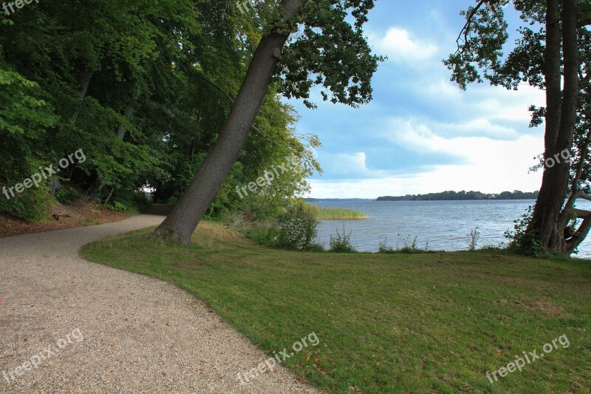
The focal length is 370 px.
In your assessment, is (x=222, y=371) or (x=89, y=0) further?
(x=89, y=0)

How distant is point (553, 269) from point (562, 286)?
185 centimetres

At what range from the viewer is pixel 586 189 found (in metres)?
12.7

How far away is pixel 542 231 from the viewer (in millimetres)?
10852

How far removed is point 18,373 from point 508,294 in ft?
23.1

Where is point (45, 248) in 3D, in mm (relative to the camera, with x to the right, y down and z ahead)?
(-6197, 1281, 9211)

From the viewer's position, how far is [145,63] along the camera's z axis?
13344mm

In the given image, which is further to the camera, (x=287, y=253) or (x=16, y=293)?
(x=287, y=253)

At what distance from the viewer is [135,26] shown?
1008 cm

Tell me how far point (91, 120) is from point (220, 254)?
586cm

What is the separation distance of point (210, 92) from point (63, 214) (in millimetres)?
8596

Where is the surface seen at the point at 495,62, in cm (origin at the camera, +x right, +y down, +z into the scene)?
(704, -474, 1310)

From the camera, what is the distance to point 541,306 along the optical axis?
19.6 feet

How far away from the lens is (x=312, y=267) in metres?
8.84

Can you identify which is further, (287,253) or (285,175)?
(285,175)

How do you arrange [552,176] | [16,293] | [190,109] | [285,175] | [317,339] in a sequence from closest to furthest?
[317,339] < [16,293] < [552,176] < [190,109] < [285,175]

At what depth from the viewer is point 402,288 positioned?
6.88m

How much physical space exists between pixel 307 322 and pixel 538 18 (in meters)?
14.0

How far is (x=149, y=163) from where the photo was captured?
647 inches

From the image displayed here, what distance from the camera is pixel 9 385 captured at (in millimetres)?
3156

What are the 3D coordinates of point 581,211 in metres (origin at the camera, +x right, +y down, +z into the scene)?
(8.94, 0.46, 11.63)

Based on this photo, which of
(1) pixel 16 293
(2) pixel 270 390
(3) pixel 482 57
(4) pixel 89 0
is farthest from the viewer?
(3) pixel 482 57

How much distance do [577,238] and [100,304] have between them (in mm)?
12645
